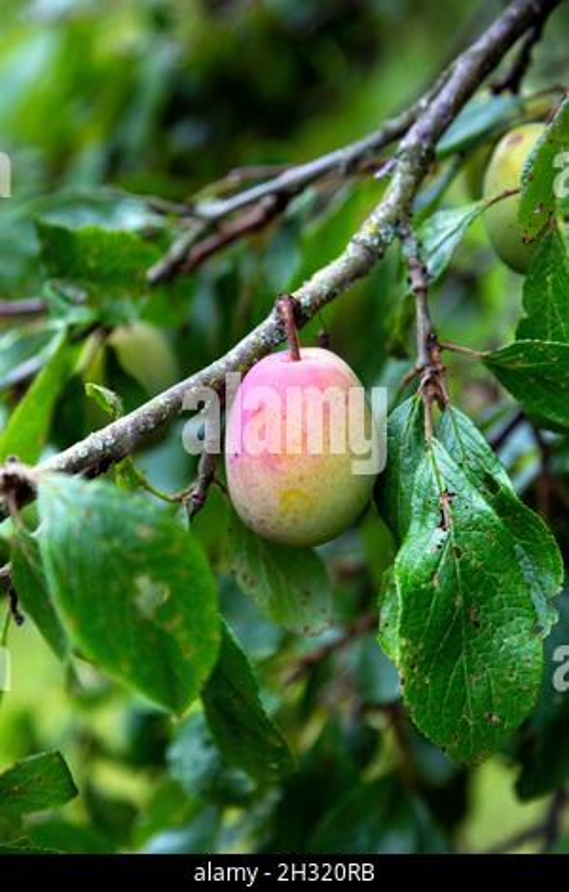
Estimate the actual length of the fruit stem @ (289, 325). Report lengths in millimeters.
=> 15 mm
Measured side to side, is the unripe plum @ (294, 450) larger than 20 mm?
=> Yes
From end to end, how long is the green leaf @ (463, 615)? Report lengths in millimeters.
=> 66 mm
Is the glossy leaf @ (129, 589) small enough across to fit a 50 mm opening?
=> Yes
